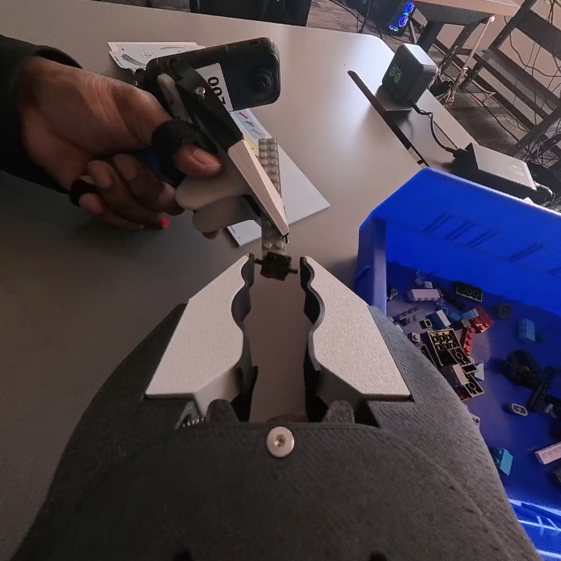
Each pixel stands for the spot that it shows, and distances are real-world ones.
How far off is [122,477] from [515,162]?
57.2 centimetres

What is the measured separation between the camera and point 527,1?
2069mm

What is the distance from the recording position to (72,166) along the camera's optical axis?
0.169 metres

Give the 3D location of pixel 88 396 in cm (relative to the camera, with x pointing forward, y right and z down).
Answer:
(16.0, -13.0, 7.9)

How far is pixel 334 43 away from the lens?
1.590 feet

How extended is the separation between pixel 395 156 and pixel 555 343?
307 mm

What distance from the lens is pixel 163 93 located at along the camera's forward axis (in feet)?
0.611

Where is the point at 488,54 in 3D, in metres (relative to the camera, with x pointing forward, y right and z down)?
(2.262, 1.998, -2.175)

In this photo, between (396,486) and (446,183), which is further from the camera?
(446,183)

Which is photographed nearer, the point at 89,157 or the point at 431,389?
the point at 431,389

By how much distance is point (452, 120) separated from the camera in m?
0.450

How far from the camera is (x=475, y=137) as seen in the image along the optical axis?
2.242 meters

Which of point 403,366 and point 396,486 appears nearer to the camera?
point 396,486

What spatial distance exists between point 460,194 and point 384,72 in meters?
0.457

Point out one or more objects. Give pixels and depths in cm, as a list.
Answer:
- power adapter [491, 166]: 35.4 cm
- blue bin [455, 218]: 20.9 cm
- instruction booklet [303, 194]: 28.3 cm
- grey plate [269, 161]: 18.3 cm

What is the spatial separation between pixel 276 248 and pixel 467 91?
397.9cm

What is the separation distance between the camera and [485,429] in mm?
204

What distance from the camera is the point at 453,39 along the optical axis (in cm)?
281.4
